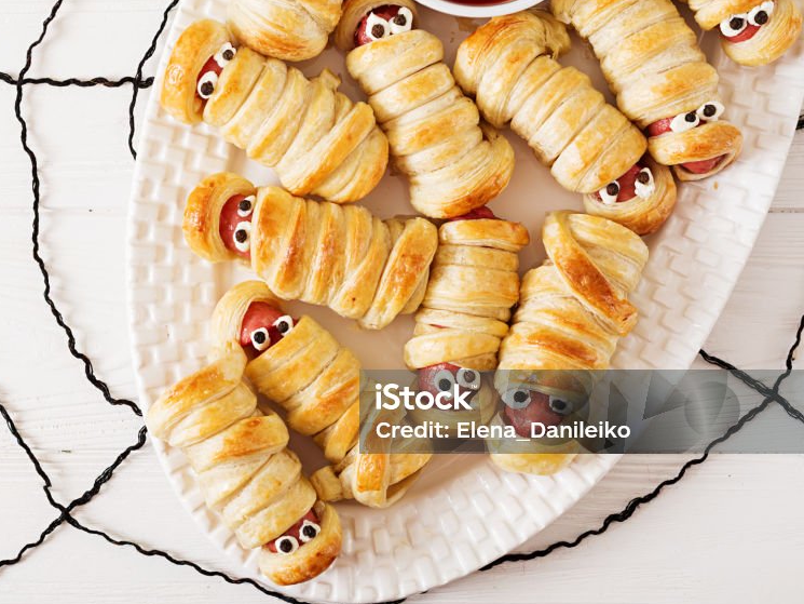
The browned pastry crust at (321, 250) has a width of 38 mm.
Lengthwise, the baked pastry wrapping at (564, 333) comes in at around 99 mm.
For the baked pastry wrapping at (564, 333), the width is 38 mm.
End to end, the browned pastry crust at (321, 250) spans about 92 mm.
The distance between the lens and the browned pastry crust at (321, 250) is 466 mm.
